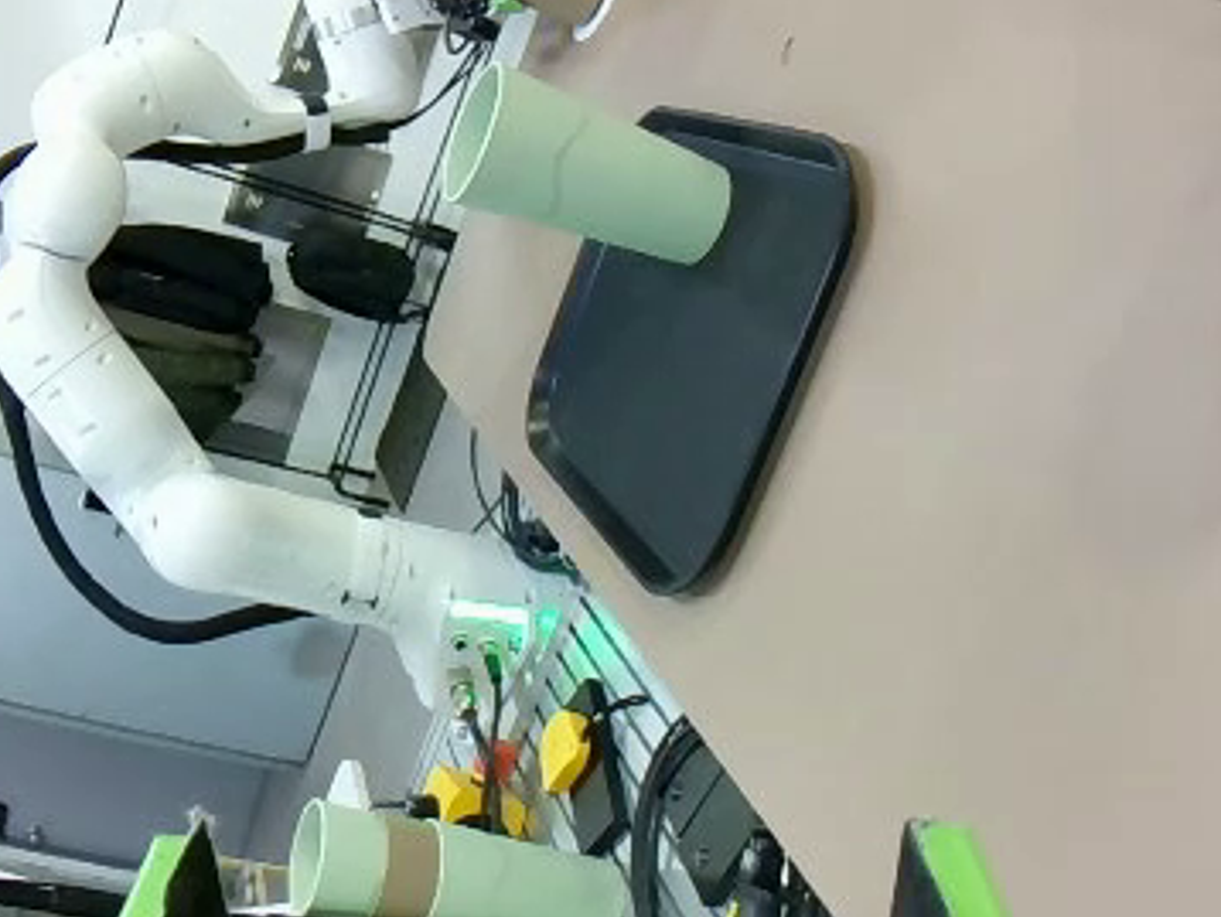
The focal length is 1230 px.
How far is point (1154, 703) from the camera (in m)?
0.365
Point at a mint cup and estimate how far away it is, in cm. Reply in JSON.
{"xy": [533, 155], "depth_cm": 66.5}
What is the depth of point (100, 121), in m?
1.124
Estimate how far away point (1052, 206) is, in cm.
46.1
